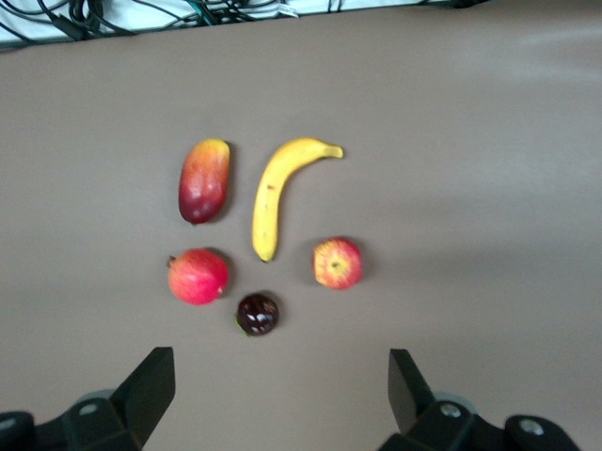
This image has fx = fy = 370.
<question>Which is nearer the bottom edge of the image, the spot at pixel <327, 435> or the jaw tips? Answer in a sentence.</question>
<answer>The spot at pixel <327, 435> is closer to the bottom edge than the jaw tips.</answer>
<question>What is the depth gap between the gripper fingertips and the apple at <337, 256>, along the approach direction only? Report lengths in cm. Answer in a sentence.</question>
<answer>Only counting the approach direction, the apple at <337, 256> is forward of the fingertip plane by 30.8 cm.</answer>
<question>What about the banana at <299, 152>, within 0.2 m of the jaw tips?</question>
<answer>No</answer>
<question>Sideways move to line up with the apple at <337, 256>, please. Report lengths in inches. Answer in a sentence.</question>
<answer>The side-to-side move that centers the gripper on the apple at <337, 256> is 2.1 in to the right.</answer>
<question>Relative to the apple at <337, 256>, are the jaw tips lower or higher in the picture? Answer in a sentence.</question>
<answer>In the picture, the jaw tips appear lower than the apple at <337, 256>.</answer>
